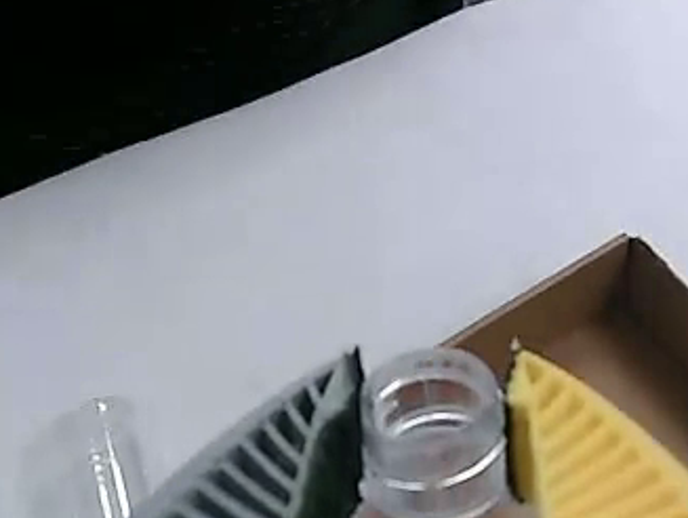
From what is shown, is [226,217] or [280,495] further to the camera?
[226,217]

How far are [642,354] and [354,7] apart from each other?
407 millimetres

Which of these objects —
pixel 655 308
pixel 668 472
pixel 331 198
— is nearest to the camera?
pixel 668 472

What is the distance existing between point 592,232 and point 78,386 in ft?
0.852

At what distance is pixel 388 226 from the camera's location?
49.4 cm

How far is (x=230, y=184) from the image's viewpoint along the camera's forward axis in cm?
52.4

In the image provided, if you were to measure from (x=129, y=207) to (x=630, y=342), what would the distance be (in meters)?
0.272

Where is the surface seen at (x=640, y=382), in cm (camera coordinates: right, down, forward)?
(13.5, 5.6, 42.3)

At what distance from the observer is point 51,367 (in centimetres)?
47.7

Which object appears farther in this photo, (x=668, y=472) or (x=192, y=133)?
(x=192, y=133)

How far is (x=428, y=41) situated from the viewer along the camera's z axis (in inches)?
22.15

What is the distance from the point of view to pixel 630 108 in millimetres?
514

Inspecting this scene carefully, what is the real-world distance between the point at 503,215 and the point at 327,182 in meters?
0.098

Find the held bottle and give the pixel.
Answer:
[432,432]

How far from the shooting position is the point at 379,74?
0.553 m

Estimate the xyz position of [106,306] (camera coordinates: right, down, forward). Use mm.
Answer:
(-117, 23, 492)

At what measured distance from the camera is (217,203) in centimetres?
51.8

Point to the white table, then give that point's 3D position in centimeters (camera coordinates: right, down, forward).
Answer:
[198, 253], at (-7.4, -0.3, 50.1)

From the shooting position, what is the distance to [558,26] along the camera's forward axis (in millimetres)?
555
